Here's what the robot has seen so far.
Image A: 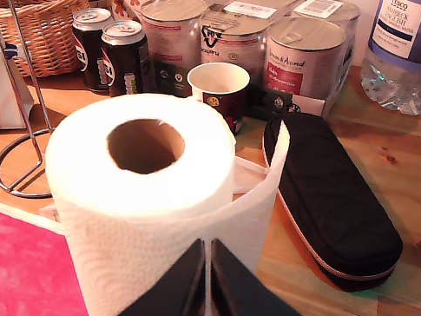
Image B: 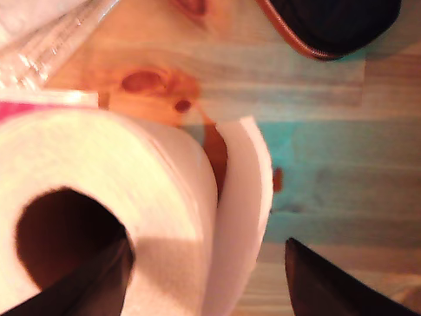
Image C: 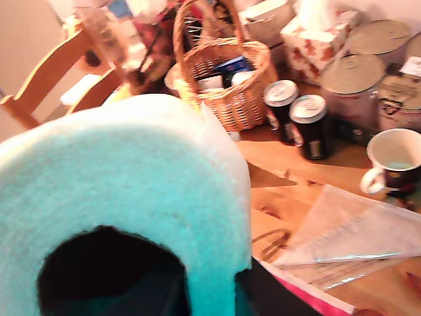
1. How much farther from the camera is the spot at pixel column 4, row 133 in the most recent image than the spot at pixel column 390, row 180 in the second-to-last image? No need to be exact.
77 inches
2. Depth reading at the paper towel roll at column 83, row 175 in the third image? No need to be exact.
approx. 4 inches
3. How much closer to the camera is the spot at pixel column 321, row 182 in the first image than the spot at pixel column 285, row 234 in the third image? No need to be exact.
9 inches
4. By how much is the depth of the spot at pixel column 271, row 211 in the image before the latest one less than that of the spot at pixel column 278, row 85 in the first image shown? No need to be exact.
8 inches
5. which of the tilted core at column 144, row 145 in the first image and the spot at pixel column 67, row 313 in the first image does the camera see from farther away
the spot at pixel column 67, row 313 in the first image
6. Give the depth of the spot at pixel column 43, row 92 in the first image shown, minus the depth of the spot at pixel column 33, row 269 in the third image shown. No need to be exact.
21 inches
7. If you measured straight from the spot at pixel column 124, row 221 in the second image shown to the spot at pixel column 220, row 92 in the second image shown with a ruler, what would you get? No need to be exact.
approx. 9 inches
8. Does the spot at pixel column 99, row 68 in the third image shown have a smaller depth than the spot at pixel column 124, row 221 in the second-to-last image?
no
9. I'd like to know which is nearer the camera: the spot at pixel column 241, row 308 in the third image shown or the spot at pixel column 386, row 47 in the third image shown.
the spot at pixel column 241, row 308 in the third image shown
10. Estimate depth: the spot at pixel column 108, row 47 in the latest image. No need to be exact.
approx. 40 inches
